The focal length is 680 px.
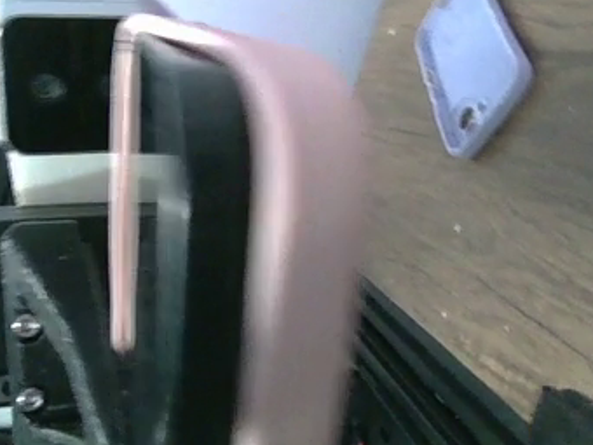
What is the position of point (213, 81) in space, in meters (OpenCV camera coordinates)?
(-0.010, -0.017, 0.080)

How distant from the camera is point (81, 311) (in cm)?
15.6

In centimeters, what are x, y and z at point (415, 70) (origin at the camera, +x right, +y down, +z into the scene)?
(9.7, -12.5, 56.1)

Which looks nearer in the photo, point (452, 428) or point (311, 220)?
point (311, 220)

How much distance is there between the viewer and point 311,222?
0.253 feet

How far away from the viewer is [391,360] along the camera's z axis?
481 millimetres

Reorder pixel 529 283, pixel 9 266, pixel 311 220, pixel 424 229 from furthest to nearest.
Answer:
pixel 424 229 > pixel 529 283 > pixel 9 266 > pixel 311 220

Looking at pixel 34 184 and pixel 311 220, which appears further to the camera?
pixel 34 184

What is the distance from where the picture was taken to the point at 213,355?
0.08 metres

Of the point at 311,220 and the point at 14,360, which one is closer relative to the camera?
the point at 311,220

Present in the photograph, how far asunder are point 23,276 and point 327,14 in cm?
61.3

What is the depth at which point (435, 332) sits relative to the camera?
43.8 cm

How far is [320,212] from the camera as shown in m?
0.08

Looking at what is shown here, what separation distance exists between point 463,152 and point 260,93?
14.94 inches

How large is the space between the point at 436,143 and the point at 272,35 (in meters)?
0.29

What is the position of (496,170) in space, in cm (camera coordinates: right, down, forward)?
(12.0, -3.2, 41.8)

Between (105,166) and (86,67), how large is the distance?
34mm

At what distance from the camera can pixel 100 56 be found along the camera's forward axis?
0.17 meters

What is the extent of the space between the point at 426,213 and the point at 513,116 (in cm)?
9.8

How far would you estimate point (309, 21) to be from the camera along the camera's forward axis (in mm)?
722

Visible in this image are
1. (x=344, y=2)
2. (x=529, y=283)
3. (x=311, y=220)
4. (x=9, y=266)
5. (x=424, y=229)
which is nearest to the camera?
(x=311, y=220)

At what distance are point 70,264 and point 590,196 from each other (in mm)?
260

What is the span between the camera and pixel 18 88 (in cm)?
17.1
